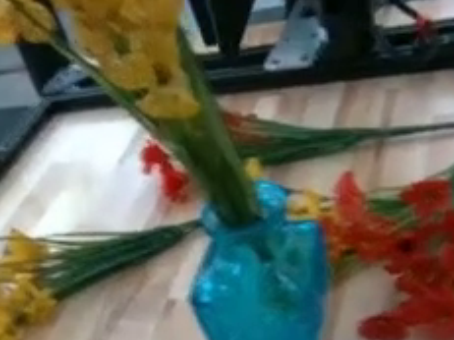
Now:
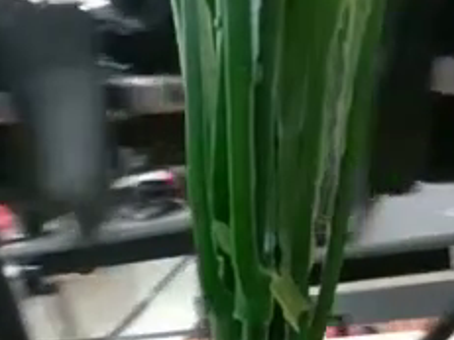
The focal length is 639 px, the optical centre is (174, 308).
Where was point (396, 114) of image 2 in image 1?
out of view
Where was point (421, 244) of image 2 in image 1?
out of view
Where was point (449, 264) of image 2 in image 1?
out of view
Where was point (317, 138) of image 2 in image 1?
moved
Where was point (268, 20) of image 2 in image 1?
moved
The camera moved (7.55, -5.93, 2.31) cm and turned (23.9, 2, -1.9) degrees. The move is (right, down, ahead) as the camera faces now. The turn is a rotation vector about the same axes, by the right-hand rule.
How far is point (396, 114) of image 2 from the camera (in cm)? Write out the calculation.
In image 1: out of view, so can't triangulate
Estimated depth ≈ 16.3 cm
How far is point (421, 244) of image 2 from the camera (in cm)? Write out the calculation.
In image 1: out of view, so can't triangulate
Estimated depth ≈ 90.6 cm
